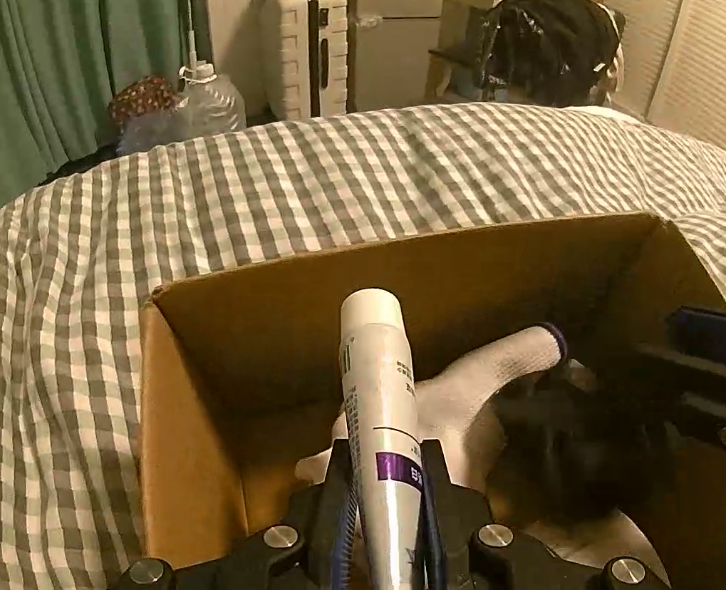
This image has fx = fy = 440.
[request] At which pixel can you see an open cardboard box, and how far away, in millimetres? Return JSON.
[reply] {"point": [189, 425], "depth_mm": 140}
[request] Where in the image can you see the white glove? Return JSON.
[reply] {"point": [474, 390]}
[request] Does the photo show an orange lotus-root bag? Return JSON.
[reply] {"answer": false}
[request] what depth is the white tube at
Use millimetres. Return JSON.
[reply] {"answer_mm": 99}
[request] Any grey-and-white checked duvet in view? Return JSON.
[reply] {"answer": true}
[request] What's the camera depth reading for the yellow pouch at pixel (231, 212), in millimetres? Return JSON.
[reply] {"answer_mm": null}
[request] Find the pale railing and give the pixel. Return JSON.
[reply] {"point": null}
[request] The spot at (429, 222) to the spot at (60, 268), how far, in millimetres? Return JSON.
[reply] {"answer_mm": 251}
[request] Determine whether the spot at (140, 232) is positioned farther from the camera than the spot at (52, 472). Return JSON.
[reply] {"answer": true}
